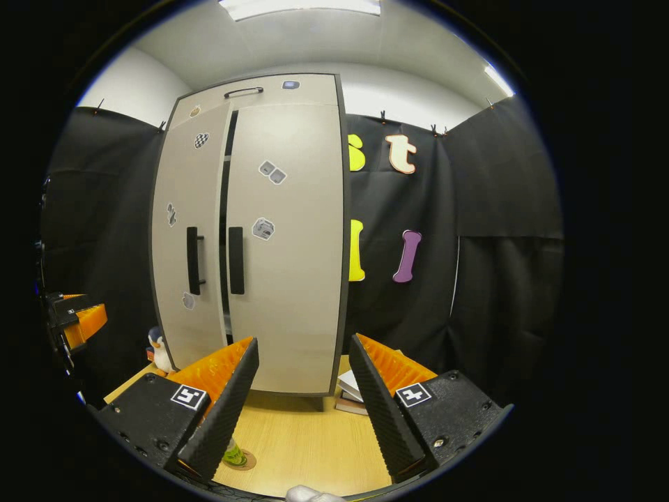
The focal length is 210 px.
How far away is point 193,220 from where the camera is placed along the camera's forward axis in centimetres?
37.1

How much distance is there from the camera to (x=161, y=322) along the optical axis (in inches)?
15.36

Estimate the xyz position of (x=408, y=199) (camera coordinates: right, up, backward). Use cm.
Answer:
(40.3, 31.3, -104.5)

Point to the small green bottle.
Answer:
(233, 453)

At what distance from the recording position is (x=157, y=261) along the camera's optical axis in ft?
1.242

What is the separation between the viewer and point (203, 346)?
15.23 inches

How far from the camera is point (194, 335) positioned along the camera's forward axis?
38.5 centimetres

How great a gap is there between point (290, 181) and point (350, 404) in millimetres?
689

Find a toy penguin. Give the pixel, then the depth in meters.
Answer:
[159,346], 0.511 meters

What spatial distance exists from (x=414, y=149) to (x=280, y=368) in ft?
4.424

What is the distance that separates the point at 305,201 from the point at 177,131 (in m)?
0.474

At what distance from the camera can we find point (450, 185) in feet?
3.580

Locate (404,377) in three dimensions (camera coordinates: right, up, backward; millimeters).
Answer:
(42, -74, -87)

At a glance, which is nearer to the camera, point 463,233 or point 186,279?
point 186,279

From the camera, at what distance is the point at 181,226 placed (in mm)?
372

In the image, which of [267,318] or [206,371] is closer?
[206,371]

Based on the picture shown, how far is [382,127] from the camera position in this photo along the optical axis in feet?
3.293

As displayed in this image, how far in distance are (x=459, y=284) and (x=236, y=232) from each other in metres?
1.211
